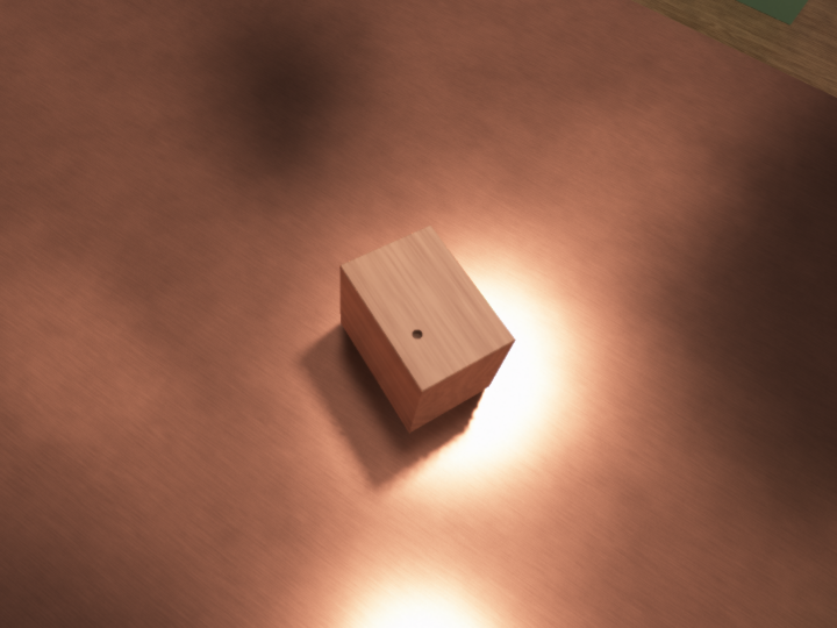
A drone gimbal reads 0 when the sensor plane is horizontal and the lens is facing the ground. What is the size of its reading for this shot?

29 deg

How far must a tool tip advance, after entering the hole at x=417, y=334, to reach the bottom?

0.2 inches

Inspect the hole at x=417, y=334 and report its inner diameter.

0.2 inches

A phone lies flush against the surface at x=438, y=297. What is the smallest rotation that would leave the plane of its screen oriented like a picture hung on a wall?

90 deg

